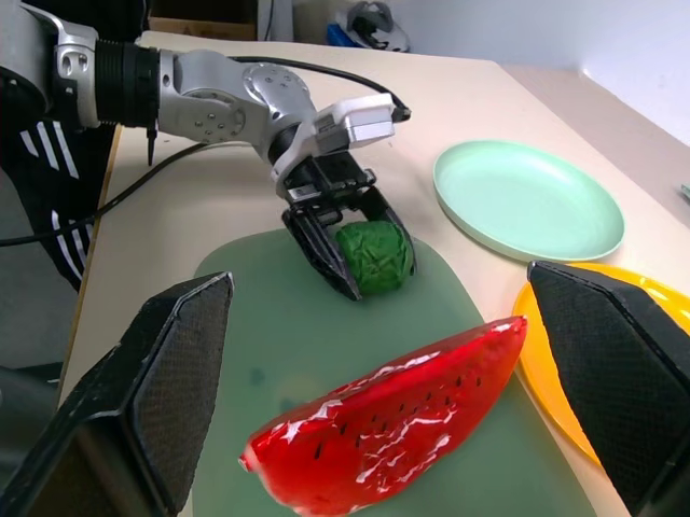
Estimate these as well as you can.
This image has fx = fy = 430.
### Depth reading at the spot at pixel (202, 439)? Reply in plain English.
The depth is 8.0 centimetres.

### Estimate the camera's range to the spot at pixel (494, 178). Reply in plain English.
The depth is 46.8 centimetres.

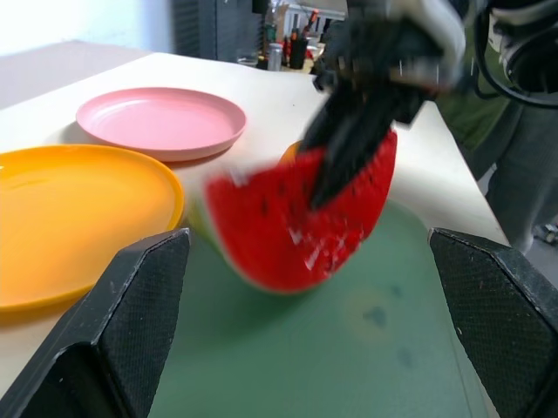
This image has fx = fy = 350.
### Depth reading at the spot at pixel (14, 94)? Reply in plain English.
The depth is 47.9 centimetres.

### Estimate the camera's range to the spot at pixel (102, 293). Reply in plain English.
The depth is 6.3 centimetres.

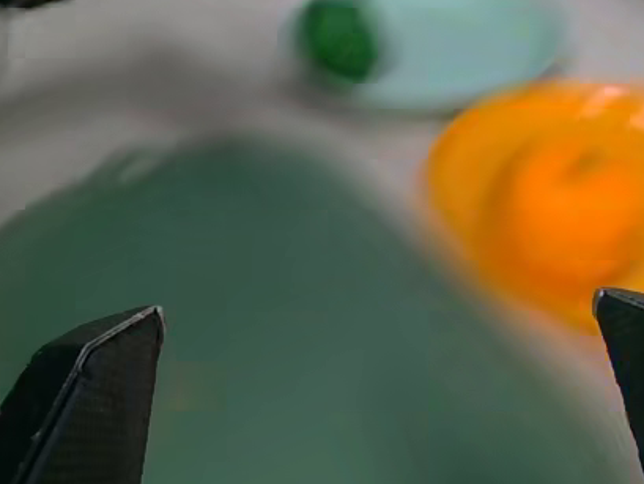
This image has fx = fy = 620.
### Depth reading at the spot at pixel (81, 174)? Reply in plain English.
The depth is 36.8 centimetres.

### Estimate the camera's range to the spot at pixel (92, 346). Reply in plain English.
The depth is 7.5 centimetres.

